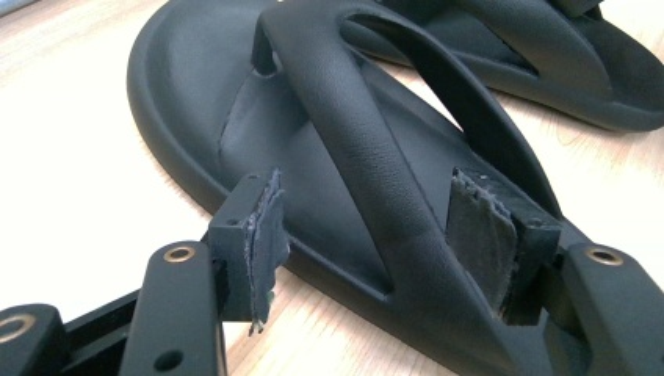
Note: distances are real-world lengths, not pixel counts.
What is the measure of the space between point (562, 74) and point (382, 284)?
0.620 ft

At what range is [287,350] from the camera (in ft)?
0.457

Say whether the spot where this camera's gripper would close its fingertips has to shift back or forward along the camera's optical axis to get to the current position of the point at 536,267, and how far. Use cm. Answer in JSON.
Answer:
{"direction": "back", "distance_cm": 3.8}

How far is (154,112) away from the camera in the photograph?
143 mm

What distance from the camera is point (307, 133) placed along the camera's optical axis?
0.159 metres

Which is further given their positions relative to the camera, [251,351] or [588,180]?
[588,180]

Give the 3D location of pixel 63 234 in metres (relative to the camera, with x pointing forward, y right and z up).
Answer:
(0.134, -0.107, -0.018)

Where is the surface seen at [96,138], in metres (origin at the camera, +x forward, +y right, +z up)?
(0.151, -0.106, 0.022)

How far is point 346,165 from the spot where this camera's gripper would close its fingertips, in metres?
0.016

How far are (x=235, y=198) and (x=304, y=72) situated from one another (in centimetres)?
6.3

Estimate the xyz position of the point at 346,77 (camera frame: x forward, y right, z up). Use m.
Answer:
(0.122, 0.005, 0.040)

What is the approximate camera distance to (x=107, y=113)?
15.7 cm

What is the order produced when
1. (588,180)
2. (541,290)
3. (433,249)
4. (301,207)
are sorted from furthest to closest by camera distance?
(588,180)
(301,207)
(433,249)
(541,290)

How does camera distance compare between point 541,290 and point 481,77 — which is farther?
point 481,77

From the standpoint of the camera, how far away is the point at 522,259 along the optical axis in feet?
0.242

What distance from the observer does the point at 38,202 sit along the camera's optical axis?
5.36 inches

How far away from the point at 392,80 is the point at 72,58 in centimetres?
15.7

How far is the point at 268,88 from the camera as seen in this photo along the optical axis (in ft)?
0.543

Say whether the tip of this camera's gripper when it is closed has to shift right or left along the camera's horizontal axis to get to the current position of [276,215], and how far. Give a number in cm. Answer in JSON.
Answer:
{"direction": "left", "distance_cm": 2.5}

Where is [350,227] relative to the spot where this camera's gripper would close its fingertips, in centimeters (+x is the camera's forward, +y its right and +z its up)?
(2.8, -0.3, -1.4)

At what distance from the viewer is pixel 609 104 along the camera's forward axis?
0.230m

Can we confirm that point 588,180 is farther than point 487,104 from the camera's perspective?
Yes

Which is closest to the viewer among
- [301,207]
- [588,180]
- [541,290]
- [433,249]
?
[541,290]

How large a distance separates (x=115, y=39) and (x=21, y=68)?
0.136ft

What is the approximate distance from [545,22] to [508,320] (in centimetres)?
18.9

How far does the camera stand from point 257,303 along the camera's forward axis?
7.9 cm

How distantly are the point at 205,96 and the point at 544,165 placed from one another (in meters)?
0.205
